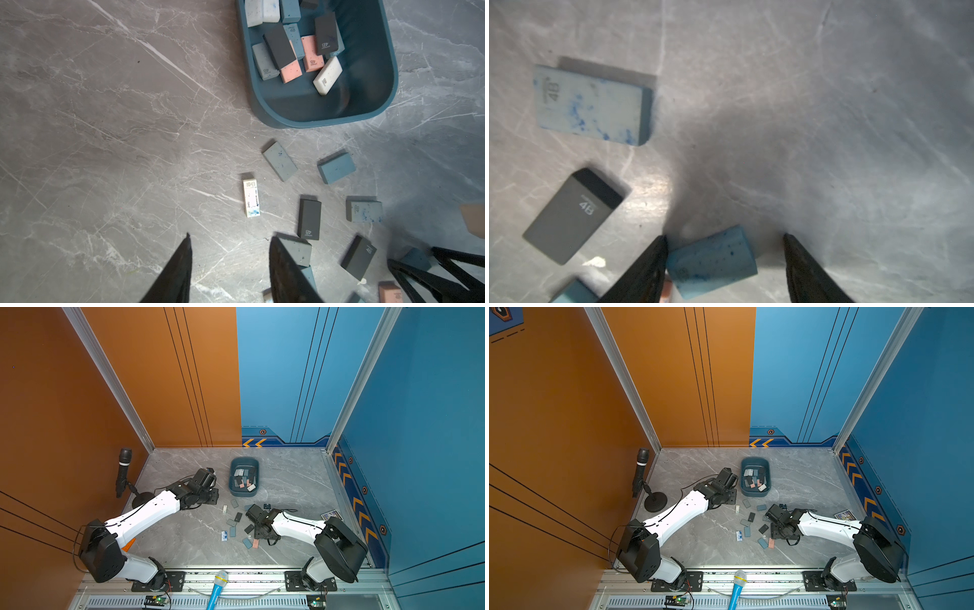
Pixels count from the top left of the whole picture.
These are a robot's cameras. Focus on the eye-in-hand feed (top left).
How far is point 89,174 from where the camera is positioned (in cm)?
20.6

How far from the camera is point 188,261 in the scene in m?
0.09

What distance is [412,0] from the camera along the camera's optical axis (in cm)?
30.0

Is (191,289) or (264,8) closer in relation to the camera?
(191,289)

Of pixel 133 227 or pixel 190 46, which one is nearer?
pixel 133 227

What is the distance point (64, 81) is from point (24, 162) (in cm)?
9.9

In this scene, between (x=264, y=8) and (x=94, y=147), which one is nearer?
(x=94, y=147)

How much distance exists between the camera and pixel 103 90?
21.4 centimetres

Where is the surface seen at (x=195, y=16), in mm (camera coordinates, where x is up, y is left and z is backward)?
(176, 66, -240)

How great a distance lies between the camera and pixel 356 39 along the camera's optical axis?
24.1 cm

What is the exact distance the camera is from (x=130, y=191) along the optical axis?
0.21 meters

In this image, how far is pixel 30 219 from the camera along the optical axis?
0.632 feet

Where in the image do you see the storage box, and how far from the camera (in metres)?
(322, 120), 0.185 metres

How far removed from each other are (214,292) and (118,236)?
130 millimetres

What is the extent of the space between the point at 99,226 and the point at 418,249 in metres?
0.41

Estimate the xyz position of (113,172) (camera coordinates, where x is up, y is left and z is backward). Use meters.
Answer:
(-0.023, 0.158, -0.210)

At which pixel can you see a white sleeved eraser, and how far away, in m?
(251, 197), 0.223 m

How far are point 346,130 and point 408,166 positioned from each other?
0.338ft

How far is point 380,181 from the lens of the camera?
0.27 m
